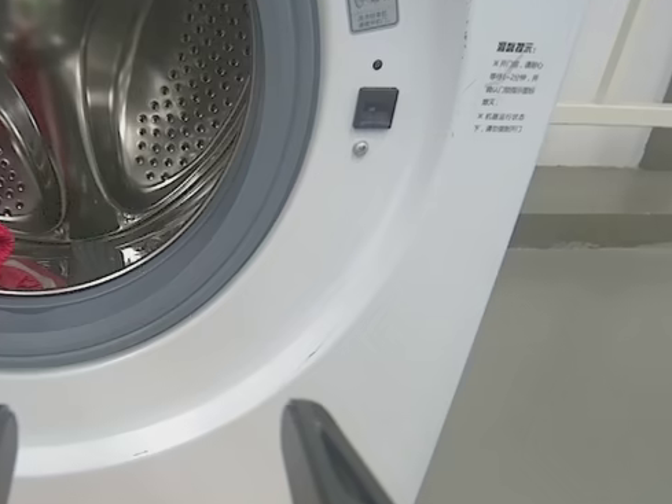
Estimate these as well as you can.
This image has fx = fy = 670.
The surface at (653, 348) and the surface at (384, 36) sit about 99.5 centimetres from each other.
As the crow flies, the surface at (616, 72) to the surface at (623, 85) is 7.2 centimetres.
Measured from the camera, the surface at (532, 69) is 40.8 centimetres away.
From the viewpoint of this photo, the surface at (653, 348) is 122.1 centimetres away.
